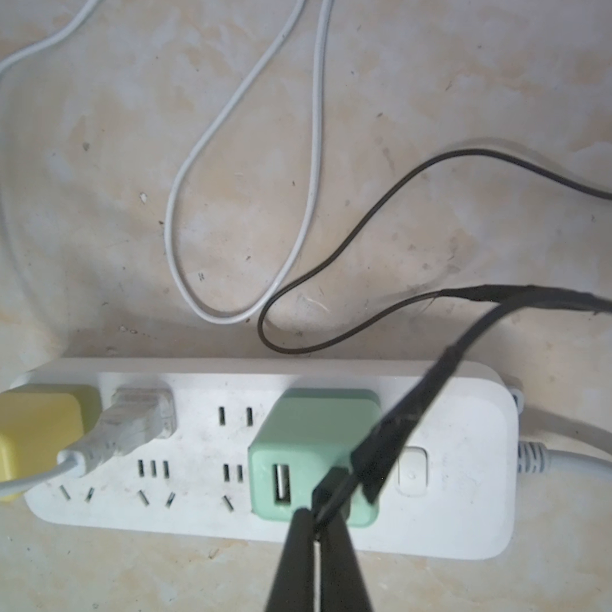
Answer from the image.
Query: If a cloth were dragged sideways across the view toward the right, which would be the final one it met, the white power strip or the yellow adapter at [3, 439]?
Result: The white power strip.
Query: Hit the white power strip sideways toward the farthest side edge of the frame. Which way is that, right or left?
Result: Right.
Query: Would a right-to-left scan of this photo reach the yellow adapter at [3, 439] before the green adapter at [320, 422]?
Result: No.
